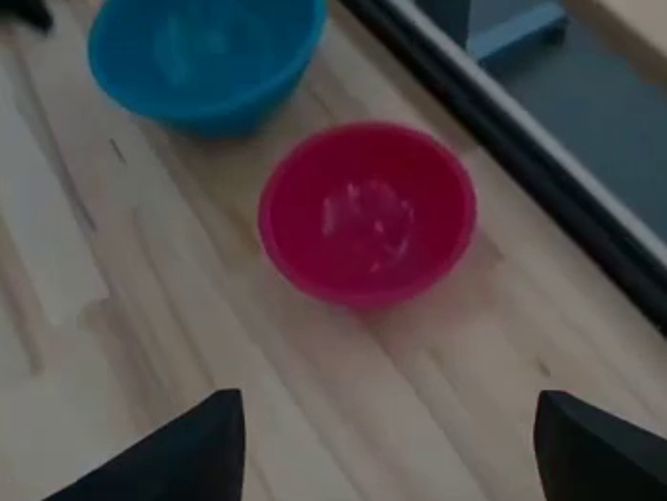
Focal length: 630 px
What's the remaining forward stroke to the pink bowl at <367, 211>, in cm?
27.8

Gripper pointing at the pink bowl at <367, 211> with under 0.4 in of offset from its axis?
no

